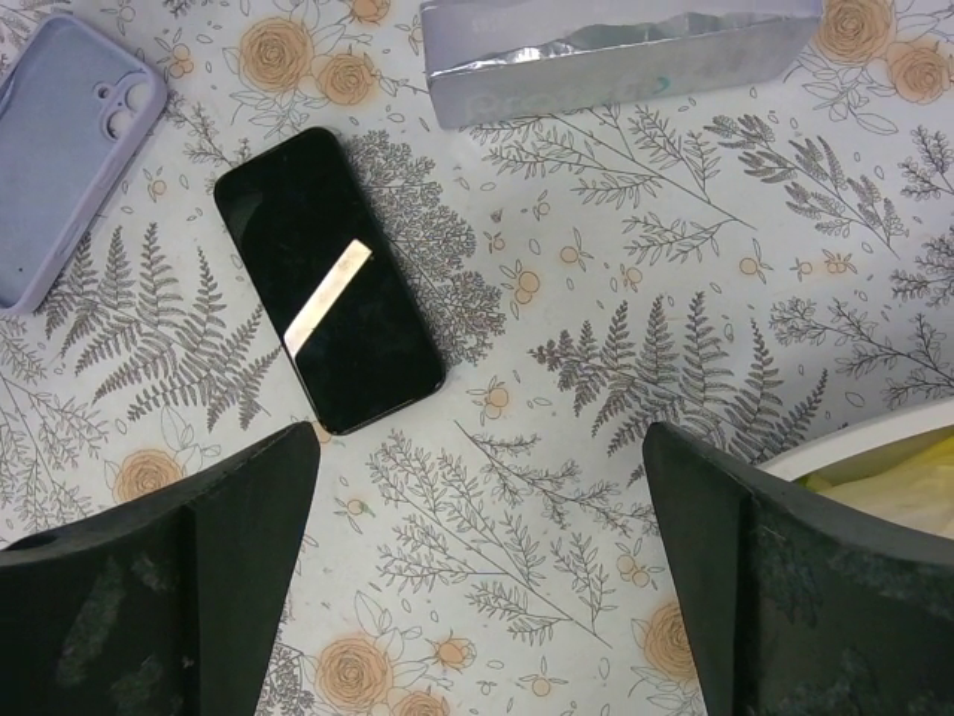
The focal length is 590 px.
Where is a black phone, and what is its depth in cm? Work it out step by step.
Location: (339, 305)
Edges: (268, 151), (390, 412)
Apparent size = sqrt((390 - 268)^2 + (412 - 151)^2) = 288 px
True size ≈ 14.5 cm
Depth = focal length * true size / apparent size = 590 * 14.5 / 288 = 29.7 cm
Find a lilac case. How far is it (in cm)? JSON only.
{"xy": [75, 118], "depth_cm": 31.1}
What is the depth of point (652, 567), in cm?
29.2
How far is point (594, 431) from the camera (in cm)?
29.3
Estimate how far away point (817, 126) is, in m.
0.284
